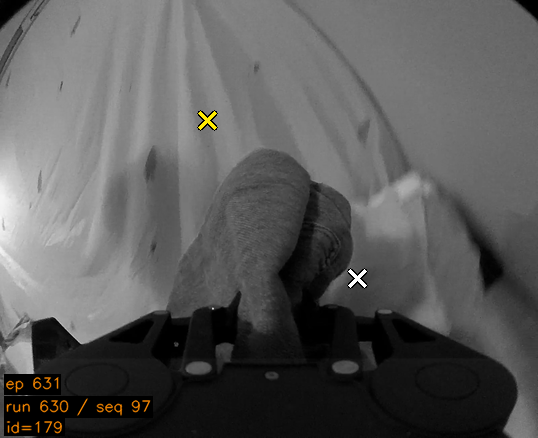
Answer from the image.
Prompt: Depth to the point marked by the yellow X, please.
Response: 48.3 centimeters, roughly.

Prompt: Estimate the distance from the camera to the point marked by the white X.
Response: About 32.4 centimeters from the camera.

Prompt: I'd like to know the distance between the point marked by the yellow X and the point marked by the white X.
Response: About 42.5 centimeters.

